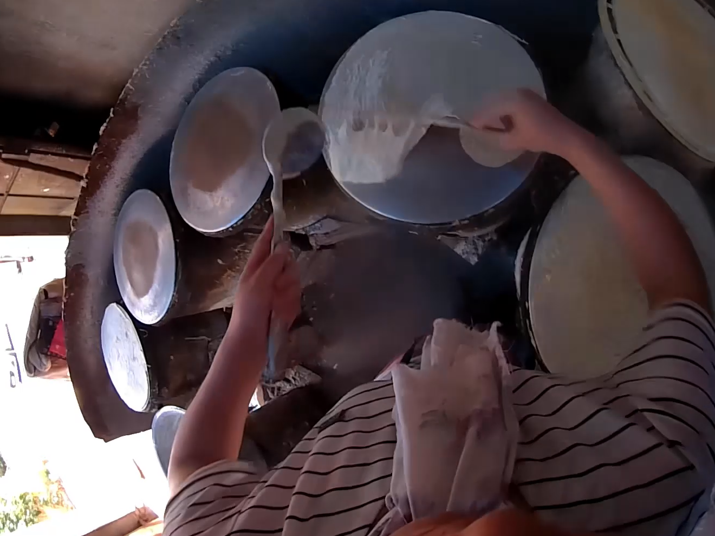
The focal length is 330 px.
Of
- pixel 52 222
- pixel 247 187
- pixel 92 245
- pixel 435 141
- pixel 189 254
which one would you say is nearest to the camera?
pixel 435 141

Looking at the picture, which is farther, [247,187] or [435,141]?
[247,187]

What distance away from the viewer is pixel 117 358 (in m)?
0.89

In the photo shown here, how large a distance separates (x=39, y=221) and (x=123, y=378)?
189.6 cm

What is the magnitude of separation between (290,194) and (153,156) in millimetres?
568

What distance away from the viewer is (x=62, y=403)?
3.591 ft

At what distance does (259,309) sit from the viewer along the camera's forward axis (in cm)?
33.6

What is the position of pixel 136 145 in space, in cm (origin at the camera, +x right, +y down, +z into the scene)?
(-65.9, -37.0, 78.9)

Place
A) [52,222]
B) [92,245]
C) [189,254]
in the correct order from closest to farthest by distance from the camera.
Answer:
[189,254] < [92,245] < [52,222]

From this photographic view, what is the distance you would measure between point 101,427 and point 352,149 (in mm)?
1463

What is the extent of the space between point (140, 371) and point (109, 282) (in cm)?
50.7

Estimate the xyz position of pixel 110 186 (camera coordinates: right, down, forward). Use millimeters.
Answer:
(-790, -263, 832)

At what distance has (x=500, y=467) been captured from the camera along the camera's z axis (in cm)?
15.7

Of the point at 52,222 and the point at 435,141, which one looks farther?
the point at 52,222

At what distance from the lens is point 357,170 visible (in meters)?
0.50

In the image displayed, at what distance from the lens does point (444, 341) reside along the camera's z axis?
32.1 cm

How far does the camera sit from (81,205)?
0.77 m

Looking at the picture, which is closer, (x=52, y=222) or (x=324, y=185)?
(x=324, y=185)

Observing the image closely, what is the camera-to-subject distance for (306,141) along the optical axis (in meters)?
0.44

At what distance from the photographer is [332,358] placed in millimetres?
1612

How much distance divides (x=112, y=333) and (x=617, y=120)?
1.51 metres

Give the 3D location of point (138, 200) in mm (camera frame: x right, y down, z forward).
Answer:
(-596, -184, 753)

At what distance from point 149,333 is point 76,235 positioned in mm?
446
